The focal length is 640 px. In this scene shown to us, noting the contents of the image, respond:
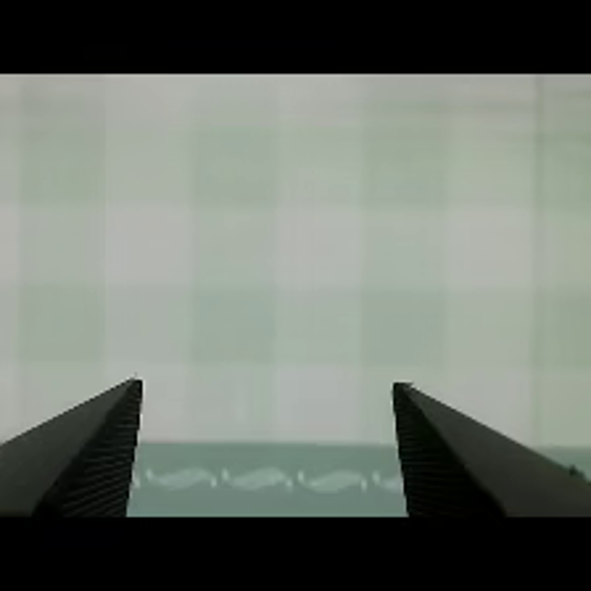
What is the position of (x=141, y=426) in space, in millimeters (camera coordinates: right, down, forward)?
(-63, 56, 297)

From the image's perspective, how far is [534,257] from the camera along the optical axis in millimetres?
294

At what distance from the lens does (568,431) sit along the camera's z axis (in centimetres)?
29.5

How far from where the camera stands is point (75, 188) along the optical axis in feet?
0.971

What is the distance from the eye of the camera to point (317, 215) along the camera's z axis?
296 millimetres

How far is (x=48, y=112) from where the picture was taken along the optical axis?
0.295 meters

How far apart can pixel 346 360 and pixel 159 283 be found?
0.310 feet

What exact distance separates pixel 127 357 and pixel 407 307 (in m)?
0.133

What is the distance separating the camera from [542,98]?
29.3 cm

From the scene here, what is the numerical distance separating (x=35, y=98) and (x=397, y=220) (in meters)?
0.178

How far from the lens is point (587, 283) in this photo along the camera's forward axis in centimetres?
29.4

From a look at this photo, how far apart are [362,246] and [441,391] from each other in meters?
0.077

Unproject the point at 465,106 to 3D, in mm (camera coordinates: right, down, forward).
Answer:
(88, -92, 294)

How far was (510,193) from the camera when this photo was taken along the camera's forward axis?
295 mm

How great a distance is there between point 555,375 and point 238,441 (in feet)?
0.494

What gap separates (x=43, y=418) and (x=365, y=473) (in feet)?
0.504

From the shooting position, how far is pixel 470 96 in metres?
0.294

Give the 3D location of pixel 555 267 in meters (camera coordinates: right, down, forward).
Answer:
(0.130, -0.018, 0.294)
